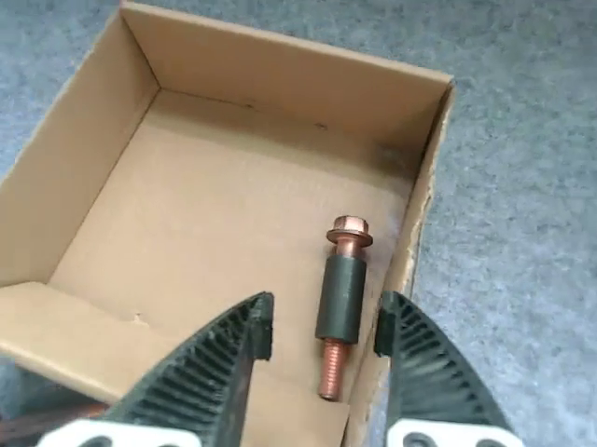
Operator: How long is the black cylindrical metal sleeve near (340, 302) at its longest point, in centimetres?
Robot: Maybe 3 centimetres.
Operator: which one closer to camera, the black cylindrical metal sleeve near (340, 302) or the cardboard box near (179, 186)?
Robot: It's the black cylindrical metal sleeve.
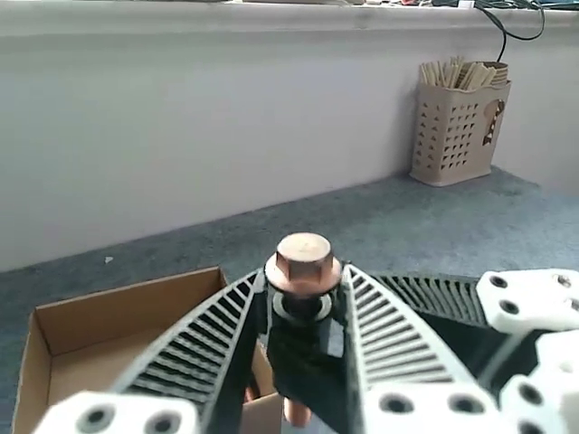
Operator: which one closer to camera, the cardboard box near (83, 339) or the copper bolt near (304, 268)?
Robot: It's the copper bolt.
